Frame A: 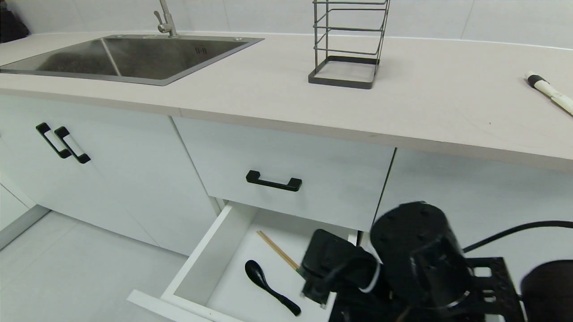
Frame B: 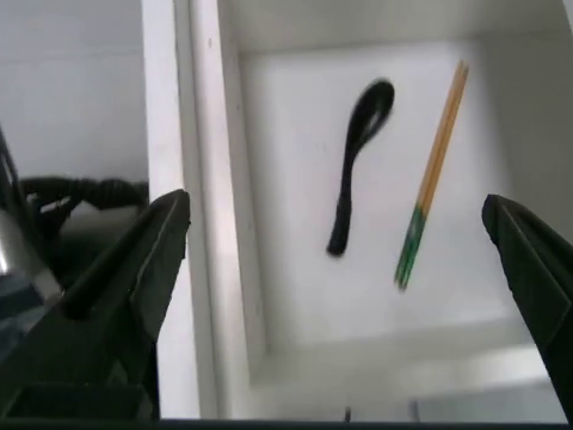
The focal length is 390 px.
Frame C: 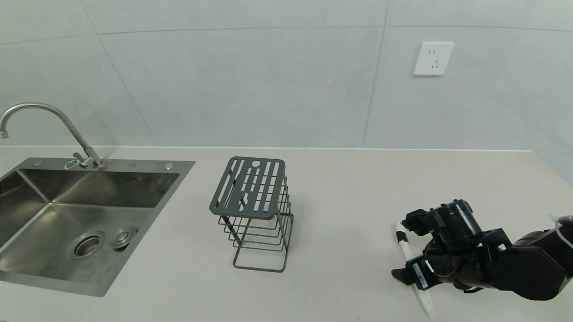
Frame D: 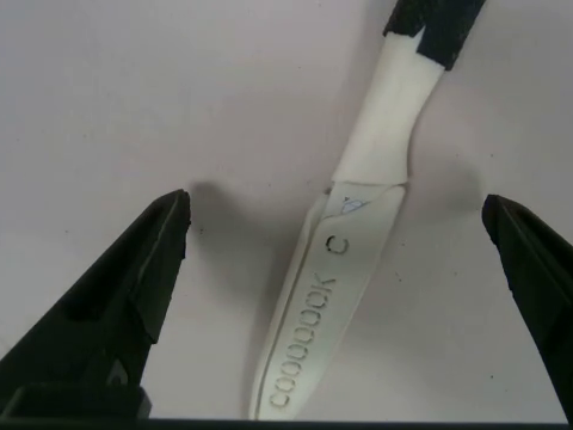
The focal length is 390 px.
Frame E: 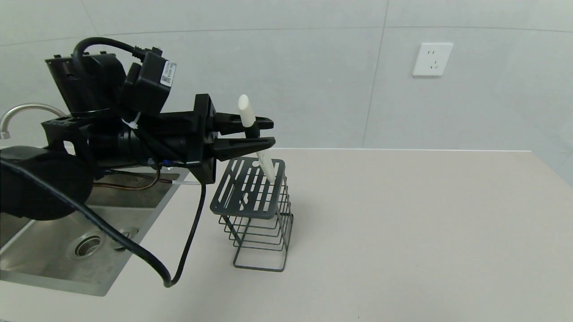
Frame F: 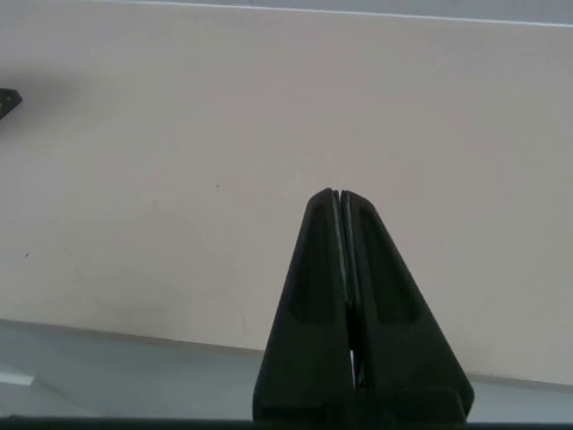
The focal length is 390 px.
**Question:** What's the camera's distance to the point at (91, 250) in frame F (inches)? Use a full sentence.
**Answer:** The photo places the point at (91, 250) in frame F at a depth of 13.9 inches.

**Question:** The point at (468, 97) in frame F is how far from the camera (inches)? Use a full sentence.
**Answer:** In camera coordinates, the point at (468, 97) in frame F has a depth of 18.5 inches.

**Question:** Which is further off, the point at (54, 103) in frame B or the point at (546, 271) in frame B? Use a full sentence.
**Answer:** Of the point at (54, 103) in frame B and the point at (546, 271) in frame B, the one sitting further away is the point at (54, 103) in frame B.

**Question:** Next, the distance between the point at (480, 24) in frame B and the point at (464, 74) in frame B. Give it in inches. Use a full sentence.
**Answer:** The point at (480, 24) in frame B and the point at (464, 74) in frame B are 1.8 inches apart.

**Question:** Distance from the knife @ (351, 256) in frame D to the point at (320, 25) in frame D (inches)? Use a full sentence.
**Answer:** The Euclidean distance from the point at (320, 25) in frame D to the knife @ (351, 256) in frame D measures 3.2 inches.

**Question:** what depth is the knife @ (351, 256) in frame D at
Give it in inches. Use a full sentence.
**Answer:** The estimated depth of the knife @ (351, 256) in frame D from the camera is 5.4 inches.

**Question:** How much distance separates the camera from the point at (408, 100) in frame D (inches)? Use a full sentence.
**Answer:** The depth at the point at (408, 100) in frame D is 5.0 inches.

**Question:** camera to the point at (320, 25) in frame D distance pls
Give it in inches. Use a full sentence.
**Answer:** The distance between the lens and the point at (320, 25) in frame D is 5.2 inches.

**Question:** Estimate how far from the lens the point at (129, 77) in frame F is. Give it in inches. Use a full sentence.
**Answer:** The point at (129, 77) in frame F has a depth from the camera of 21.2 inches.

